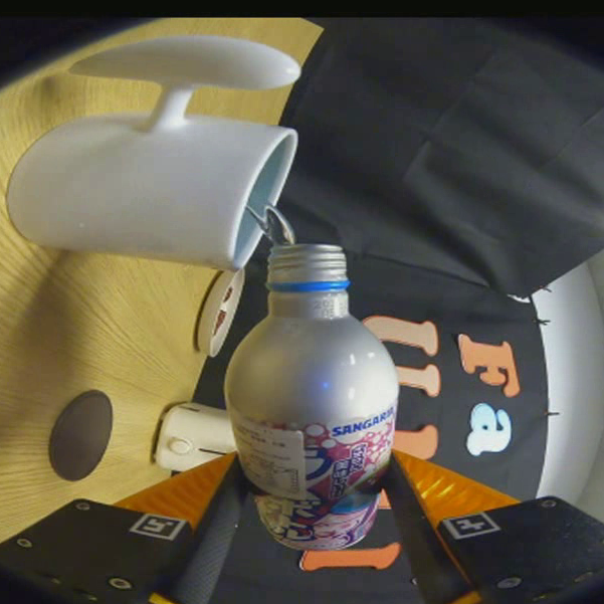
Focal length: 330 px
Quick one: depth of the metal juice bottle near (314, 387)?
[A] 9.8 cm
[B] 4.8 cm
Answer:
[A] 9.8 cm
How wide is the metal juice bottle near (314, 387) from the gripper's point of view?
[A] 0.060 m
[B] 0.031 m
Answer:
[A] 0.060 m
